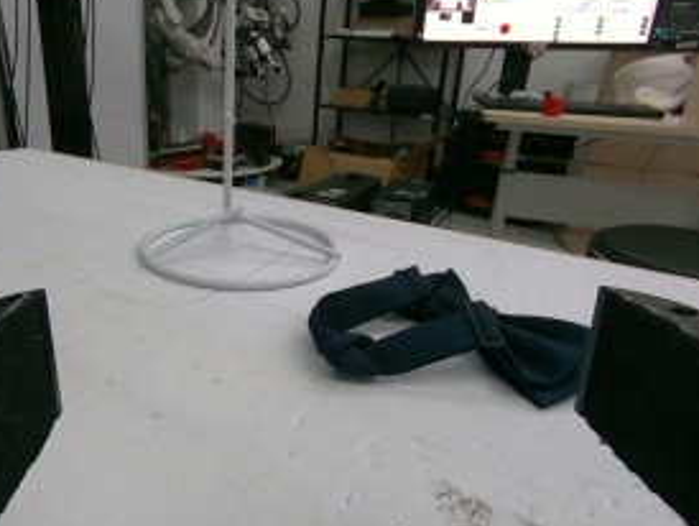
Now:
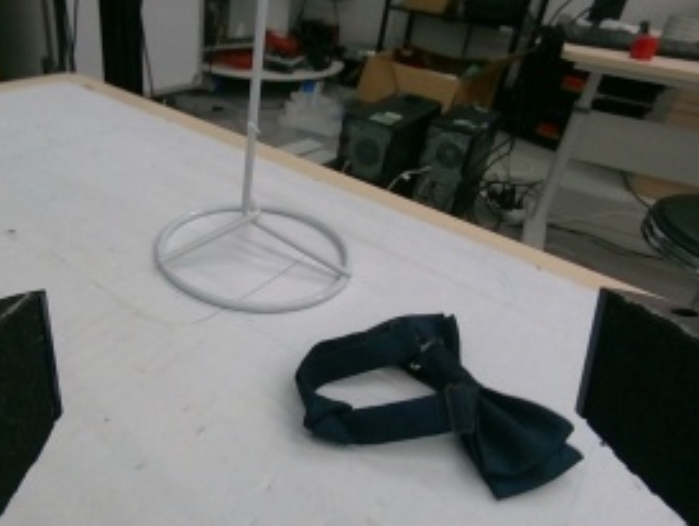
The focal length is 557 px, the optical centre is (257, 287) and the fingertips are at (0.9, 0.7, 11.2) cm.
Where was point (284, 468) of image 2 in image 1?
[313, 404]
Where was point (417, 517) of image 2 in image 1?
[464, 430]
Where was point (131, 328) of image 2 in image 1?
[124, 310]
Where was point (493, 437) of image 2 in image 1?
[522, 353]
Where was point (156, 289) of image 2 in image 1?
[145, 281]
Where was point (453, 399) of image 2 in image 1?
[477, 315]
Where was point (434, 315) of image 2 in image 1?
[432, 274]
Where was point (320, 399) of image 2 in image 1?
[338, 334]
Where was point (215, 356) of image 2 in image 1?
[218, 324]
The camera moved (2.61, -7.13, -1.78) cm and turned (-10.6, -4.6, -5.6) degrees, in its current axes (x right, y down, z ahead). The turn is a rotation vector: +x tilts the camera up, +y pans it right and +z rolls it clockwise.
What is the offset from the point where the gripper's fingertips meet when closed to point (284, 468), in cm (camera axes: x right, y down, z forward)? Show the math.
Same point in image 1: (313, 404)
Lens distortion: small
Corrected for the turn = (313, 404) rotated by (10.6, 4.6, 5.6) degrees = (350, 307)
Parallax in y = 307 - 468 = -161 px
Pixels from centre = 307 - 287 = 20 px
Depth = (focal length * move down - pixels from centre * move ahead) / parallax = (557 * (-7.13) - 20 * (-1.78)) / (-161) = (-3971.41 - (-35.6)) / (-161) = -3935.81 / (-161) = 24.4 cm
Right of the camera = (x - centre x) * depth / focal length = (284 - 257) * 24.4 / 557 = 1.2 cm
Down from the camera = (y - centre y) * depth / focal length = (468 - 287) * 24.4 / 557 = 7.9 cm
Offset = (right, down, depth) - fingertips = (1.2, 7.9, 24.4) - (0.9, 0.7, 11.2) = (0.3, 7.2, 13.2) cm
Would the fingertips close on that exact spot? no
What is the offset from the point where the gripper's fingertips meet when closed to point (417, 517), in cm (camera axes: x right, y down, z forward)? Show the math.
Same point in image 1: (464, 430)
Lens distortion: small
Corrected for the turn = (464, 430) rotated by (10.6, 4.6, 5.6) degrees = (499, 348)
Parallax in y = 348 - 517 = -169 px
Pixels from centre = 348 - 287 = 61 px
Depth = (focal length * move down - pixels from centre * move ahead) / parallax = (557 * (-7.13) - 61 * (-1.78)) / (-169) = (-3971.41 - (-108.58)) / (-169) = -3862.83 / (-169) = 22.9 cm
Right of the camera = (x - centre x) * depth / focal length = (417 - 257) * 22.9 / 557 = 6.6 cm
Down from the camera = (y - centre y) * depth / focal length = (517 - 287) * 22.9 / 557 = 9.5 cm
Offset = (right, down, depth) - fingertips = (6.6, 9.5, 22.9) - (0.9, 0.7, 11.2) = (5.7, 8.8, 11.7) cm
Would the fingertips close on that exact spot? no
